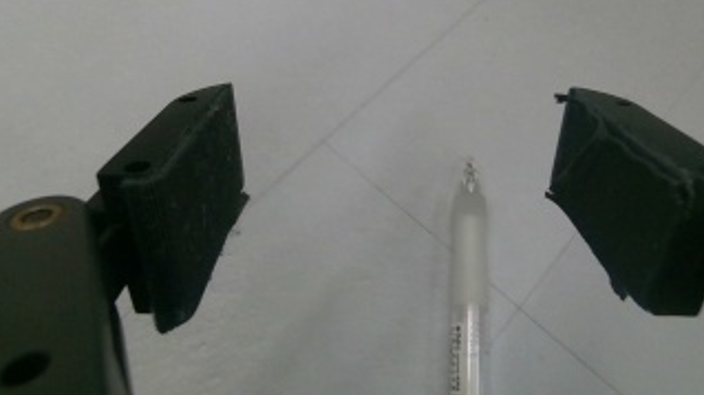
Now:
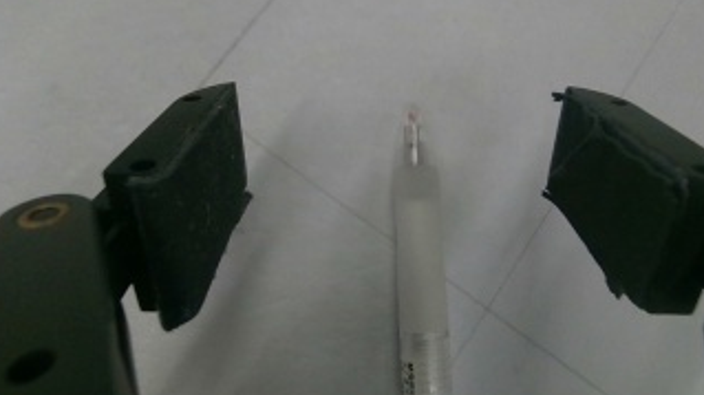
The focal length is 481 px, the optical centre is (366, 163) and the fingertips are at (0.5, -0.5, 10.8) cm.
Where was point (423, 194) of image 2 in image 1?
[474, 211]
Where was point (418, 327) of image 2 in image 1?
[465, 304]
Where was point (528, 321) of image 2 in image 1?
[553, 320]
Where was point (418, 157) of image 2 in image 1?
[473, 188]
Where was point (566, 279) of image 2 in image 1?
[591, 287]
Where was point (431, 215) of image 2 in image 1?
[479, 225]
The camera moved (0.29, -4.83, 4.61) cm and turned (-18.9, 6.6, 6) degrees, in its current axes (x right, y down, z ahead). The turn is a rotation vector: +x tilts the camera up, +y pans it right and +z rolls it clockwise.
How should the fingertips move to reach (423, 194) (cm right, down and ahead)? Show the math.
Same point in image 1: (474, 211)
Lens distortion: small
Without the rotation = (474, 211) rotated by (18.9, -6.6, -6) degrees = (415, 42)
Shift in y = 42 - 194 = -152 px
Pixels from centre = 42 - 163 = -121 px
Depth = (focal length * move down - pixels from centre * move ahead) / shift = (481 * (-4.83) - (-121) * 4.61) / (-152) = (-2323.23 - (-557.81)) / (-152) = -1765.42 / (-152) = 11.6 cm
Right of the camera = (x - centre x) * depth / focal length = (423 - 366) * 11.6 / 481 = 1.4 cm
Down from the camera = (y - centre y) * depth / focal length = (194 - 163) * 11.6 / 481 = 0.7 cm
Offset = (right, down, depth) - fingertips = (1.4, 0.7, 11.6) - (0.5, -0.5, 10.8) = (0.9, 1.2, 0.8) cm
Would the fingertips close on that exact spot? maybe
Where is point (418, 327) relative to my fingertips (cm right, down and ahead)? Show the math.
Same point in image 1: (465, 304)
Lens distortion: small
Without the rotation = (465, 304) rotated by (18.9, -6.6, -6) degrees = (411, 133)
Shift in y = 133 - 327 = -194 px
Pixels from centre = 133 - 163 = -30 px
Depth = (focal length * move down - pixels from centre * move ahead) / shift = (481 * (-4.83) - (-30) * 4.61) / (-194) = (-2323.23 - (-138.3)) / (-194) = -2184.93 / (-194) = 11.3 cm
Right of the camera = (x - centre x) * depth / focal length = (418 - 366) * 11.3 / 481 = 1.2 cm
Down from the camera = (y - centre y) * depth / focal length = (327 - 163) * 11.3 / 481 = 3.9 cm
Offset = (right, down, depth) - fingertips = (1.2, 3.9, 11.3) - (0.5, -0.5, 10.8) = (0.7, 4.4, 0.5) cm
Would the fingertips close on that exact spot? no
